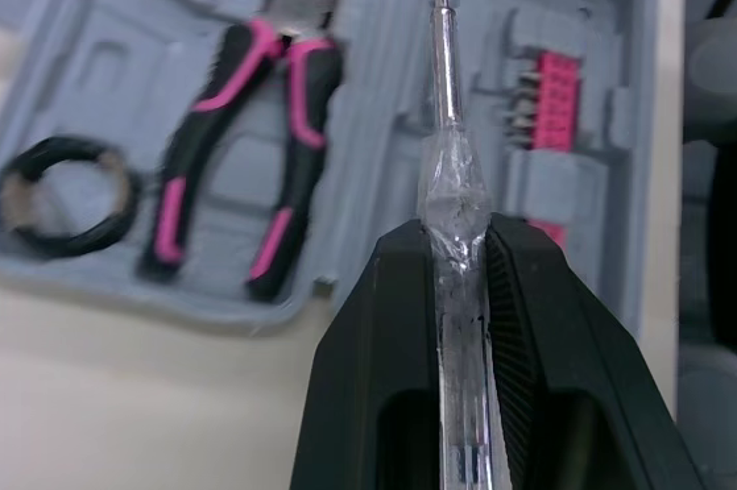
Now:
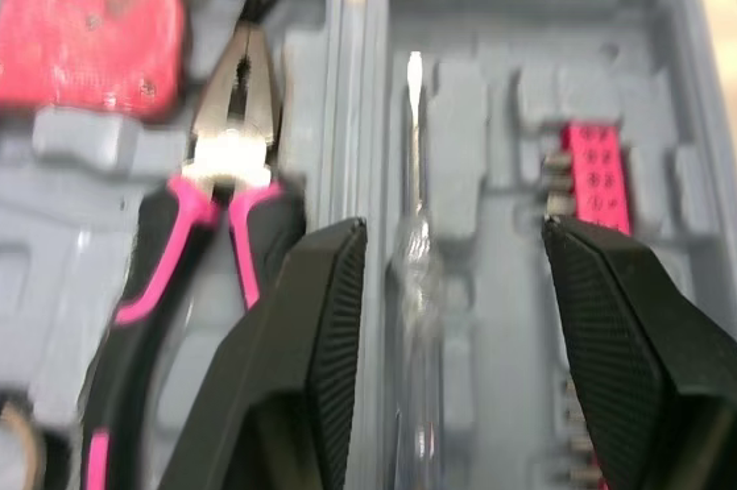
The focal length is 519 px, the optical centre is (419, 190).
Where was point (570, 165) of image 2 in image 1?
[540, 80]
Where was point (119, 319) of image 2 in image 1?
[198, 108]
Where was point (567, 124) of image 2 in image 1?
[544, 52]
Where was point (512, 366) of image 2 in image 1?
hidden
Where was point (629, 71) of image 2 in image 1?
[596, 28]
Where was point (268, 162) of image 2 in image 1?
[324, 25]
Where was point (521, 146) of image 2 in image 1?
[506, 62]
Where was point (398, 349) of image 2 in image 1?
[394, 174]
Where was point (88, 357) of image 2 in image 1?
[171, 130]
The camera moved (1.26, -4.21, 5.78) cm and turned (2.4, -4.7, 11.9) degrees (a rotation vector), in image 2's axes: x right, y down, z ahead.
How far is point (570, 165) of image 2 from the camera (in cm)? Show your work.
Same point in image 1: (540, 80)
Lens distortion: small
Corrected for the turn = (540, 80) rotated by (-2.4, 4.7, -11.9) degrees = (561, 73)
Shift in y = 73 - 165 = -92 px
Pixels from centre = 73 - 190 = -117 px
Depth = (focal length × move down - pixels from centre × move ahead) / shift = (519 × (-4.21) - (-117) × 5.78) / (-92) = (-2184.99 - (-676.26)) / (-92) = -1508.73 / (-92) = 16.4 cm
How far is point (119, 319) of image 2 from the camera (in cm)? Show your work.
Same point in image 1: (198, 108)
Lens distortion: small
Corrected for the turn = (198, 108) rotated by (-2.4, 4.7, -11.9) degrees = (238, 173)
Shift in y = 173 - 319 = -146 px
Pixels from centre = 173 - 190 = -17 px
Depth = (focal length × move down - pixels from centre × move ahead) / shift = (519 × (-4.21) - (-17) × 5.78) / (-146) = (-2184.99 - (-98.26)) / (-146) = -2086.73 / (-146) = 14.3 cm
